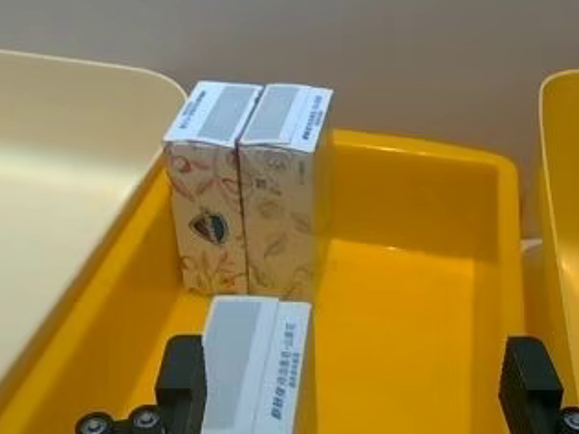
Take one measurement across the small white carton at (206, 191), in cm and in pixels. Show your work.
Physical size ≈ 11.0 cm
Edge pixels: (199, 291), (214, 83)
Size in the image = sqrt((214 - 199)^2 + (291 - 83)^2) = 209 px
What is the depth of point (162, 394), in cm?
15.6
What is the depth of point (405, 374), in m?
0.357
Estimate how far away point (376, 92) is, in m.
0.416
